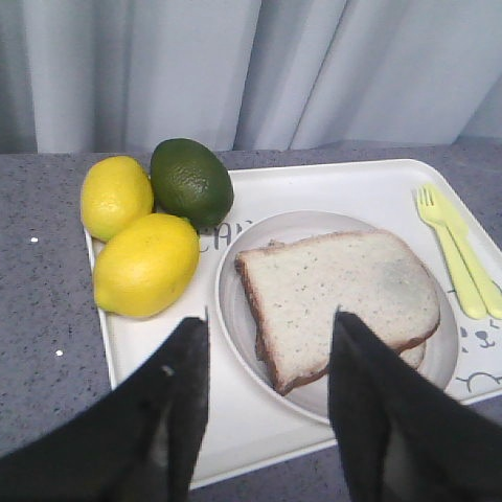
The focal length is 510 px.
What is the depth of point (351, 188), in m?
0.539
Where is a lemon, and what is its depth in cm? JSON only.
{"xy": [117, 194], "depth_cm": 39.1}
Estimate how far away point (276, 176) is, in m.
0.517
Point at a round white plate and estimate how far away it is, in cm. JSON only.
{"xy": [287, 227], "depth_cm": 47.5}
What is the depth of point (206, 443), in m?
0.335
